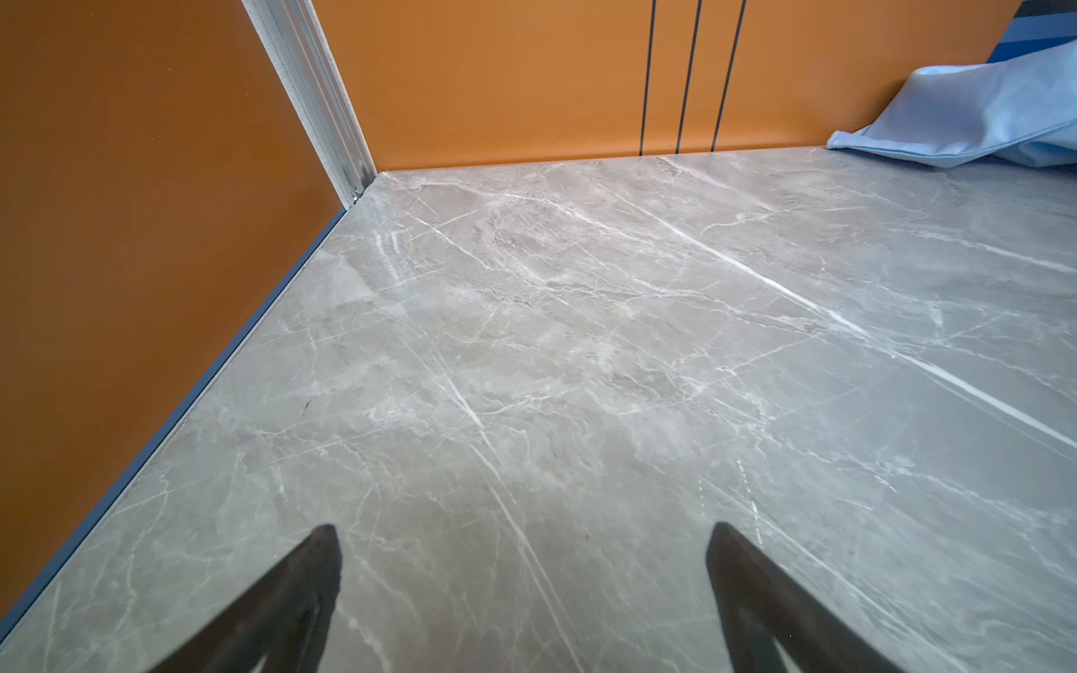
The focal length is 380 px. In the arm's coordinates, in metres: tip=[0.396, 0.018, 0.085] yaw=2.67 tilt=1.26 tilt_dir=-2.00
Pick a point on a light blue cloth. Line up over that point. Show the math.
Light blue cloth: pixel (962, 113)
Going straight down, the gripper lands at: (546, 613)
Offset right in the picture ≈ 0.322 m
Offset up in the picture ≈ 0.266 m
Picture right, in the arm's axes = (cos(yaw), sin(yaw)) = (cos(2.67), sin(2.67)) = (-0.891, 0.454)
Picture up, in the arm's axes = (-sin(yaw), cos(yaw)) = (-0.454, -0.891)
Move = offset right · picture right + offset up · picture up = 0.322 · (-0.891, 0.454) + 0.266 · (-0.454, -0.891) = (-0.408, -0.091) m
Target = tip + move = (0.396, 0.018) + (-0.408, -0.091) = (-0.012, -0.073) m
Length of the move = √((-0.408)² + (-0.091)²) = 0.418 m
Lined up before the move (within 0.02 m)? 0.418 ≥ 0.02, so no
